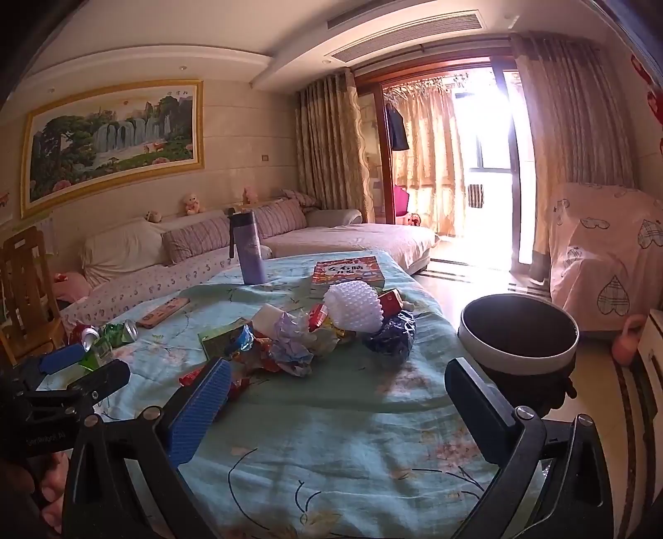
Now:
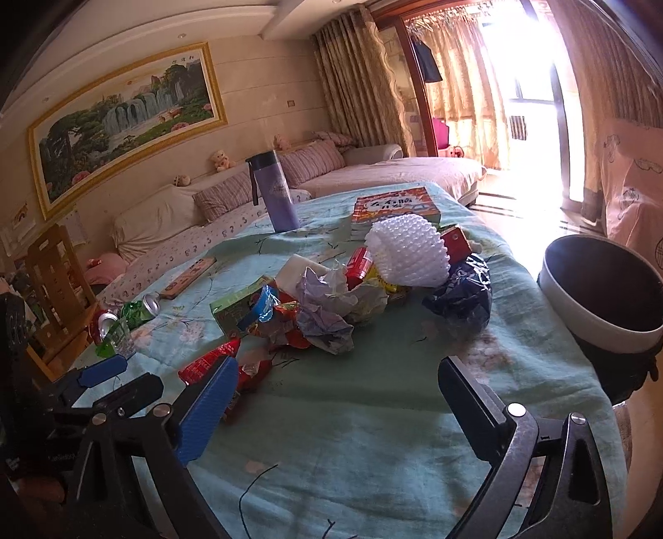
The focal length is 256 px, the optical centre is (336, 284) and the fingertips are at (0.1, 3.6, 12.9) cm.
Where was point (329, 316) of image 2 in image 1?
[297, 346]
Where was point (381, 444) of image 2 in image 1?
[333, 430]
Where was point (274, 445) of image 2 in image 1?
[253, 435]
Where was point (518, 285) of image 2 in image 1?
[438, 333]
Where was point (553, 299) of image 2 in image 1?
[465, 341]
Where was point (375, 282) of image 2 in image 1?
[329, 327]
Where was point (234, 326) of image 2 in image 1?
[218, 353]
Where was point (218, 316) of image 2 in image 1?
[206, 344]
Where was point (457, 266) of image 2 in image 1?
[389, 318]
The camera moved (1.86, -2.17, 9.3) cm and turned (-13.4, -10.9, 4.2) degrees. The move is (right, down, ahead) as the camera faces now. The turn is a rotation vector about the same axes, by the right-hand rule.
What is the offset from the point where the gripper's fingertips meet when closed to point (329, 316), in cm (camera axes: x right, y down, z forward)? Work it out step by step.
Same point in image 1: (297, 346)
Lens distortion: too large to triangulate
Depth by eye ≈ 20.1 cm
Right of the camera = (x - centre x) * depth / focal length = (329 - 336) * 20.1 / 256 = -0.5 cm
Down from the camera = (y - centre y) * depth / focal length = (316 - 284) * 20.1 / 256 = 2.5 cm
Offset = (right, down, depth) - fingertips = (-0.5, 2.5, 20.1) - (0.1, 3.6, 12.9) = (-0.6, -1.1, 7.2) cm
If I closed now, would that point be between the fingertips? no
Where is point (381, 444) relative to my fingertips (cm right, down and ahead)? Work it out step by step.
Same point in image 1: (333, 430)
Lens distortion: significant, but it mostly cancels in the depth
Corrected for the turn = (333, 430) rotated by (13.4, 10.9, -4.2) degrees = (388, 359)
Disparity in y = 359 - 444 = -85 px
Pixels from centre = 359 - 284 = 75 px
Depth = (focal length * move down - pixels from centre * move ahead) / disparity = (256 * (-2.17) - 75 * 9.3) / (-85) = (-555.52 - 697.5) / (-85) = -1253.02 / (-85) = 14.7 cm
Right of the camera ≈ 3.0 cm
Down from the camera ≈ 10.8 cm
Offset = (right, down, depth) - fingertips = (3.0, 10.8, 14.7) - (0.1, 3.6, 12.9) = (2.9, 7.2, 1.8) cm
If I closed now, would that point be between the fingertips? no
